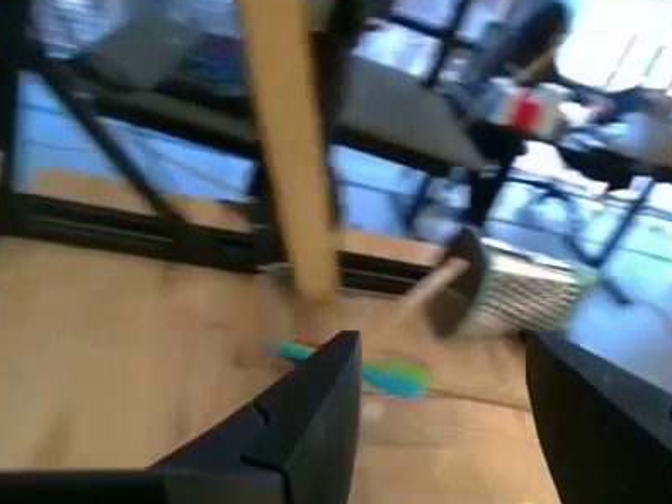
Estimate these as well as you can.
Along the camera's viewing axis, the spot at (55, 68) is 24.0in out.
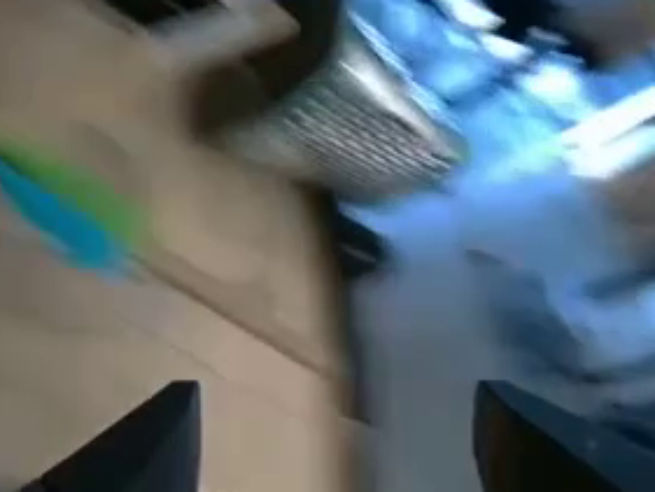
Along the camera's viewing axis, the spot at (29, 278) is 16.0in out.
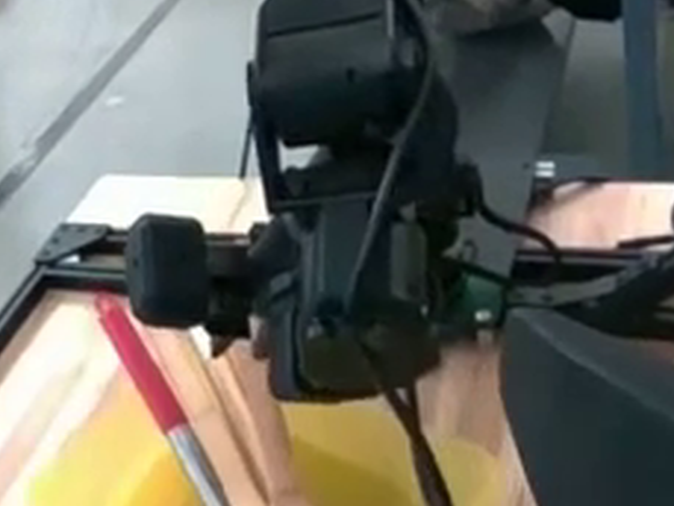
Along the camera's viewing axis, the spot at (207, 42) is 130.3in out.
